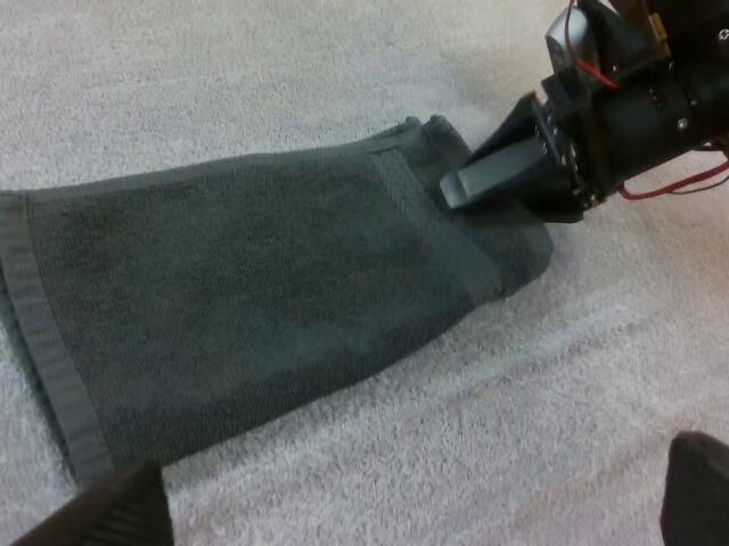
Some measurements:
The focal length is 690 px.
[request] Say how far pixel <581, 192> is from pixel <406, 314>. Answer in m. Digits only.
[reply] 0.115
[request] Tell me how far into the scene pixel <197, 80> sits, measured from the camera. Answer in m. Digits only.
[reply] 0.404
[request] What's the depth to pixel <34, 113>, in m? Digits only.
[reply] 0.351
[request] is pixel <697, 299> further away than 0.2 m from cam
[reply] yes
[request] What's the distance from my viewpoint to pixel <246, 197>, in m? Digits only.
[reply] 0.379
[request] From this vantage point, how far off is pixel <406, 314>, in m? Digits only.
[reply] 0.385
